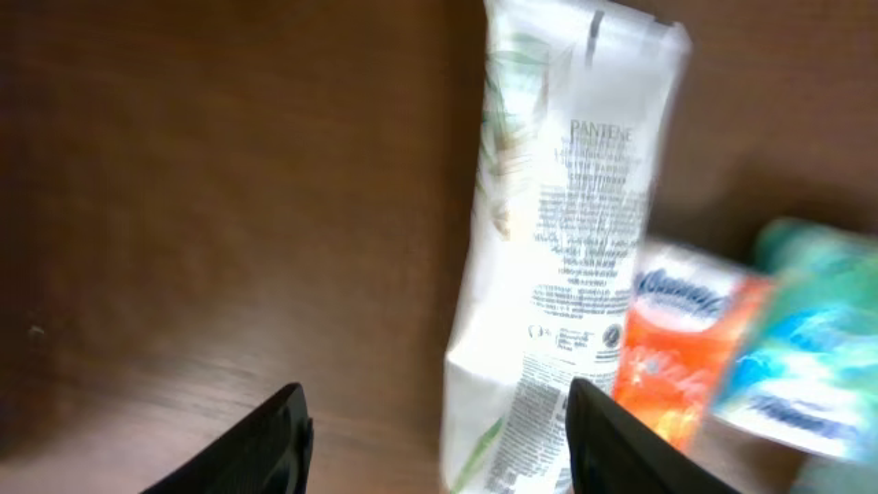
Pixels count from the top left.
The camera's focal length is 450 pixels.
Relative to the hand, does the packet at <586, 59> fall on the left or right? Right
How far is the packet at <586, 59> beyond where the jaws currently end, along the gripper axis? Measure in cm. Approximately 8 cm
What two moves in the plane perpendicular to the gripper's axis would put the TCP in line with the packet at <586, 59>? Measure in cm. 4 cm to the right / 6 cm up
